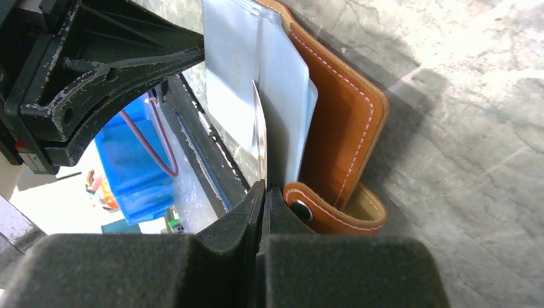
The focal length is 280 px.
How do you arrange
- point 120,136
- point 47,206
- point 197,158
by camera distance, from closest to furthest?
1. point 197,158
2. point 120,136
3. point 47,206

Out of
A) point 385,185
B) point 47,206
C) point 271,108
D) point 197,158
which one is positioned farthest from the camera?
point 47,206

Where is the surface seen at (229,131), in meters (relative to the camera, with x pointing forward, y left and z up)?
(0.207, 0.035, 0.016)

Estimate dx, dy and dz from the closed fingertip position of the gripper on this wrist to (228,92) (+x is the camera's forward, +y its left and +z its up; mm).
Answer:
(36, 26, 59)

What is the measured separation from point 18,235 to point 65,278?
0.357 feet

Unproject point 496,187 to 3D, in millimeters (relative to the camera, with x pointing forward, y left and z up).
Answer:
(76, -61, -10)

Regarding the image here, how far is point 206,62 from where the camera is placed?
0.633 ft

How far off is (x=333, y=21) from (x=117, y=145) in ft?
1.82

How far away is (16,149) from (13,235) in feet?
0.18

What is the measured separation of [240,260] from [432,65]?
0.07 m

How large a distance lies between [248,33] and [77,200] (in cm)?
316.6

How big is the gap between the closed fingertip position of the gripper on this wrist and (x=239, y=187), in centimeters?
10.8

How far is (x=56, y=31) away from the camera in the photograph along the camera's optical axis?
0.14 m

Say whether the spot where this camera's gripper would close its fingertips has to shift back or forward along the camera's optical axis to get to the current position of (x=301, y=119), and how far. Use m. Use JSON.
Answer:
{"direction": "back", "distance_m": 0.037}

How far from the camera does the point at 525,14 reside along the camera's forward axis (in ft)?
0.20

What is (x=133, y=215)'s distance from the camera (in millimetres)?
628

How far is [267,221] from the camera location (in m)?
0.09

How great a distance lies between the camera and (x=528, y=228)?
2.87 inches

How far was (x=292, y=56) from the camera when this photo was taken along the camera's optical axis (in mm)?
114

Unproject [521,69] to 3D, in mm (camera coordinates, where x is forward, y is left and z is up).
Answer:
(64, -57, 19)

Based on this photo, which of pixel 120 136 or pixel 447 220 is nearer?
pixel 447 220

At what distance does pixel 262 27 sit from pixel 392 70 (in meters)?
0.07

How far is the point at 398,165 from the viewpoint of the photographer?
10.2 centimetres

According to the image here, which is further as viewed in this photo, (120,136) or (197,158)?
(120,136)

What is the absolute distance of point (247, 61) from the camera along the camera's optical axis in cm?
15.1

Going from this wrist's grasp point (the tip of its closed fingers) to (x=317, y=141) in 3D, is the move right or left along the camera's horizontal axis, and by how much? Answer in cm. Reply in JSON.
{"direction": "right", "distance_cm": 2.3}
